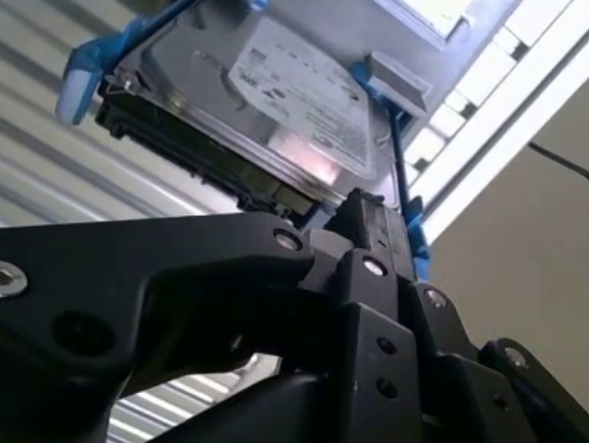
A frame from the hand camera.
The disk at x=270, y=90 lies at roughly 21 centimeters from the camera.
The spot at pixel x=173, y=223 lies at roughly 10 centimeters from the camera.
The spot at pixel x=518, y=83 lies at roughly 31 centimeters from the camera.
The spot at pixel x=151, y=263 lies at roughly 9 centimeters from the camera.
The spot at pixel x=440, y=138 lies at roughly 33 centimeters from the camera.
